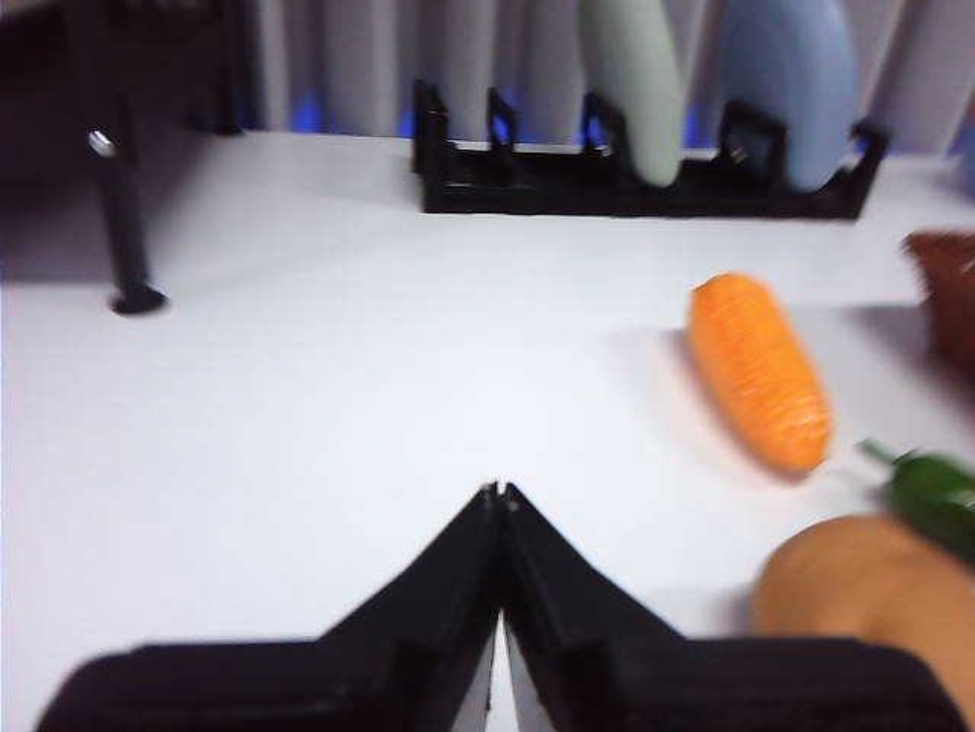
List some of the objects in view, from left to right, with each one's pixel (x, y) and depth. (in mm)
- black metal stand: [599, 179]; 611 mm
- orange carrot: [745, 349]; 336 mm
- blue plate: [794, 61]; 543 mm
- brown potato: [869, 578]; 197 mm
- green pepper: [934, 494]; 276 mm

